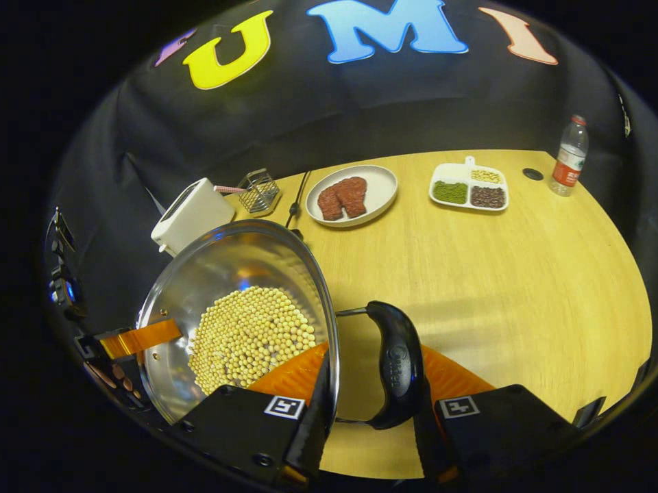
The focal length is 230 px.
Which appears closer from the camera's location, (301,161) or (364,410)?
(364,410)

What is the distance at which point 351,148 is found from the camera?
1.863 ft

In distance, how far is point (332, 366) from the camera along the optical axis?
0.303 feet

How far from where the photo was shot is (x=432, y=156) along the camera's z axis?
494mm

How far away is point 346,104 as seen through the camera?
46.0cm

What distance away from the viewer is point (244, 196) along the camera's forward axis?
21.47 inches

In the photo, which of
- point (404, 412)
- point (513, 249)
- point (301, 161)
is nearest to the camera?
point (404, 412)

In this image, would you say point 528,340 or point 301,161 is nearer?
point 528,340

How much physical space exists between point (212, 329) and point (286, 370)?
0.564 feet

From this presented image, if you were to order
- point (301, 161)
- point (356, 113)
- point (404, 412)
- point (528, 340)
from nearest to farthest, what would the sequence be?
1. point (404, 412)
2. point (528, 340)
3. point (356, 113)
4. point (301, 161)

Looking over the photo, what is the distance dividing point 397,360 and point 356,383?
0.200 metres

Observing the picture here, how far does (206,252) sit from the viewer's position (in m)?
0.228

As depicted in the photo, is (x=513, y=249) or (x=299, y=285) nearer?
(x=299, y=285)

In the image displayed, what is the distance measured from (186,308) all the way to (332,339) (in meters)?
0.229

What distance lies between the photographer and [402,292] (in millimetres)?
297

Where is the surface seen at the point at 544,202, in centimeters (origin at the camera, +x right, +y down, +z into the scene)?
(42.0, -10.9, 27.0)

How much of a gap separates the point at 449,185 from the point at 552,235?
0.236 m

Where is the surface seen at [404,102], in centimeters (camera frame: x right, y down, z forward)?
(16.6, -42.1, 42.1)

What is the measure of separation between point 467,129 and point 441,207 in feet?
1.060

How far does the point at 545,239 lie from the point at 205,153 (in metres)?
0.925

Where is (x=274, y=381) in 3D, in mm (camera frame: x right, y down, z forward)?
(-30, 72, 84)

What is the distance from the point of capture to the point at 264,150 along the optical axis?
0.607m

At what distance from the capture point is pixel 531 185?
1.006 feet
